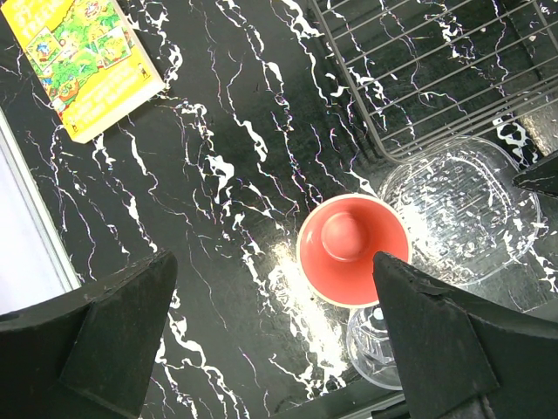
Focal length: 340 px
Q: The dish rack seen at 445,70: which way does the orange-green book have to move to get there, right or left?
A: Right
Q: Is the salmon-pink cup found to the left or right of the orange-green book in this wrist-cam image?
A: Right
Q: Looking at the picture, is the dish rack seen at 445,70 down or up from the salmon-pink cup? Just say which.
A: Up
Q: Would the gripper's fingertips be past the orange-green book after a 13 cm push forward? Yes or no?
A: No
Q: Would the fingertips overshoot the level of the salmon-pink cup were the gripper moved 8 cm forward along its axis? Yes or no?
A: No
